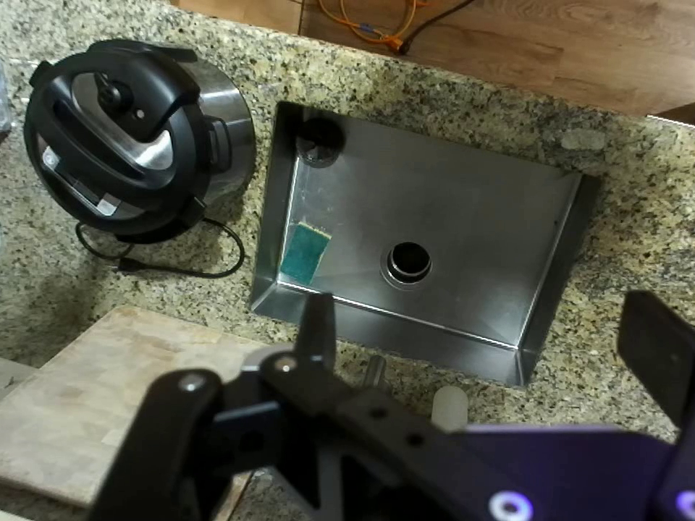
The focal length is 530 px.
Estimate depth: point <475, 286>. approx. 101.0 centimeters
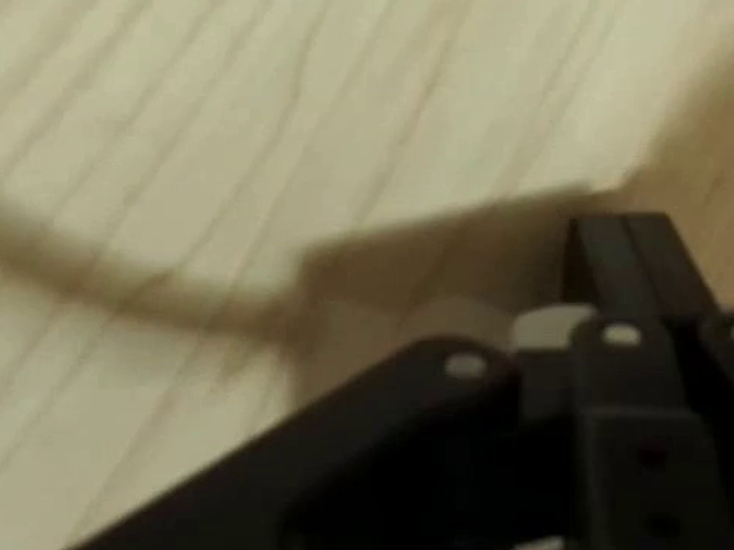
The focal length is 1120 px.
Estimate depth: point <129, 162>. approx. 17.5 centimeters
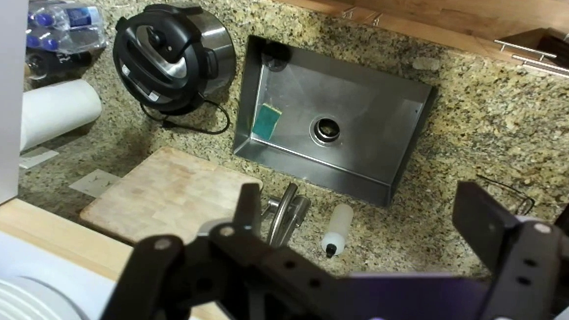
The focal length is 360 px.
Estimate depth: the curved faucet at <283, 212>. approx. 79.3 centimeters
